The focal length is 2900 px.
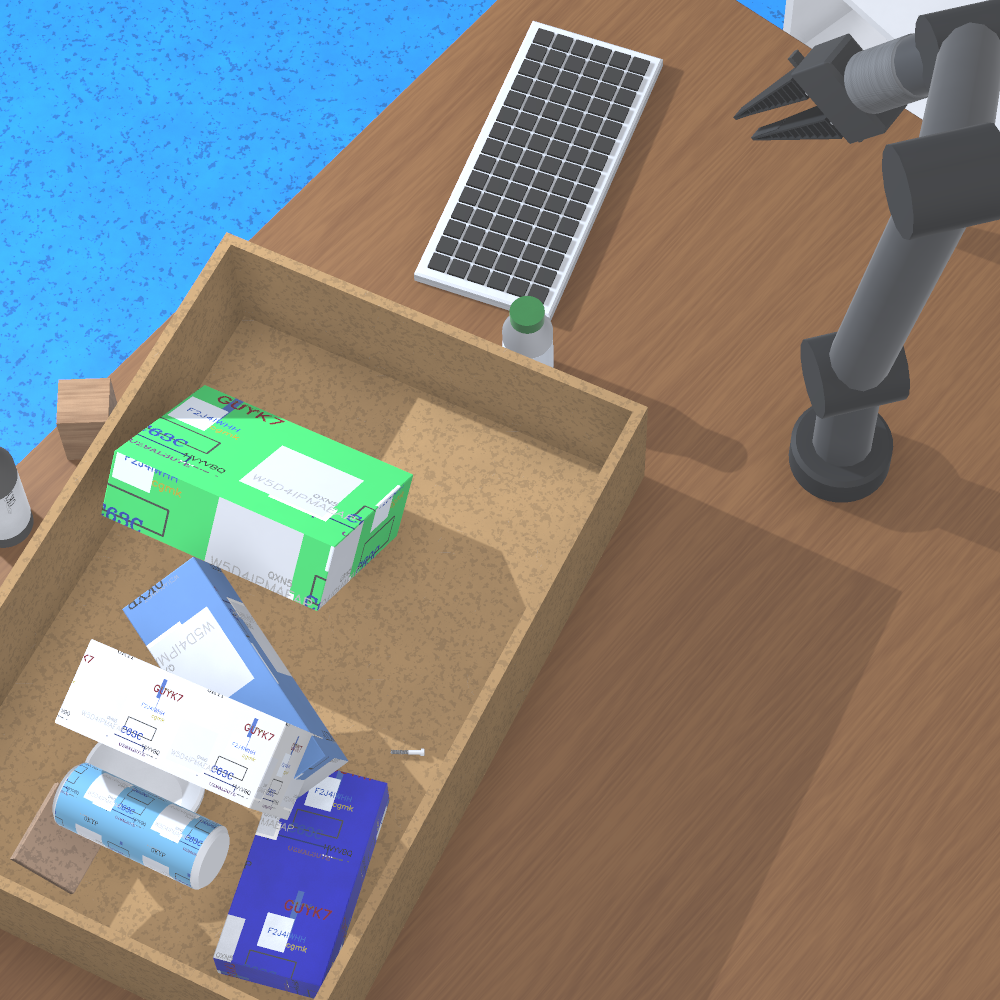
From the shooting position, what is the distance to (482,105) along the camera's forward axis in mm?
2705

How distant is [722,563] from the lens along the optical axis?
8.125ft

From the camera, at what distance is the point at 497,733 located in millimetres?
2371

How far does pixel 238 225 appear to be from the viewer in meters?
3.76

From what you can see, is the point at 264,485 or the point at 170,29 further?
the point at 170,29

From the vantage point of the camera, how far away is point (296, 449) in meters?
2.45

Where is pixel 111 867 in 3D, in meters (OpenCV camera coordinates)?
(-0.315, 0.298, 2.355)

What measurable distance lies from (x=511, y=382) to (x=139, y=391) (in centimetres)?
31.4

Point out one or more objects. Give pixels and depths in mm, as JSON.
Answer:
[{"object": "can", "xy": [141, 825], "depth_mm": 2230}]

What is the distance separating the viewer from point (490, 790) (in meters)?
2.38

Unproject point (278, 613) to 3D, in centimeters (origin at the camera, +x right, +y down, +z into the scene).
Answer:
(-18.8, 9.6, 245.9)

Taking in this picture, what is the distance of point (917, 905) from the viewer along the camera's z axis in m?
2.33

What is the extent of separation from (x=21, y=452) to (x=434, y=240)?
3.725 feet

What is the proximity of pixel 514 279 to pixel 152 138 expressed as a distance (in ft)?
4.41

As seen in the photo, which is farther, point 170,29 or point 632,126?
point 170,29

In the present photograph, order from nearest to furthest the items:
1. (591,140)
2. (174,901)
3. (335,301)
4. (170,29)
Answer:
(174,901)
(335,301)
(591,140)
(170,29)

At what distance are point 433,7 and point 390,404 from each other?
1481 mm

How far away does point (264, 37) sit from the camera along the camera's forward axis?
12.785 feet
